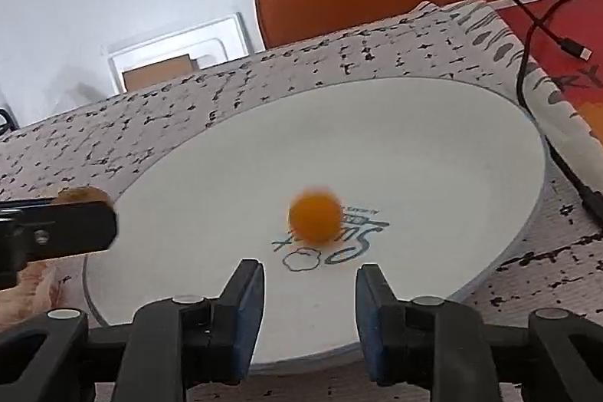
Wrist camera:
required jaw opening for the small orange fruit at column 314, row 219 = 2.3 centimetres
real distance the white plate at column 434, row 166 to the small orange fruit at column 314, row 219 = 7.0 centimetres
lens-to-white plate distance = 27.8 centimetres
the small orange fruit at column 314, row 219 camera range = 24.8 centimetres
